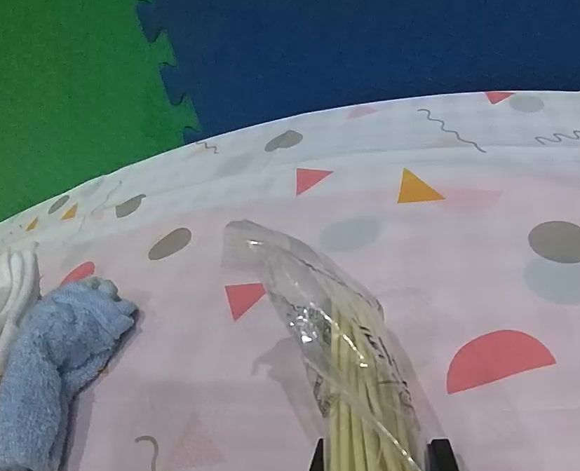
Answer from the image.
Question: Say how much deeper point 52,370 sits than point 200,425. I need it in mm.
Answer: 24 mm.

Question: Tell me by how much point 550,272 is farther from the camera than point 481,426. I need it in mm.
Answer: 41 mm.

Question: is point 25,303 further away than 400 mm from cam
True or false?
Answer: False.

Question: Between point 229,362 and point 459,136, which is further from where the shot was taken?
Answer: Point 459,136.

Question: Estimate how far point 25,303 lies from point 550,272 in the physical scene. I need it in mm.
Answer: 274 mm.

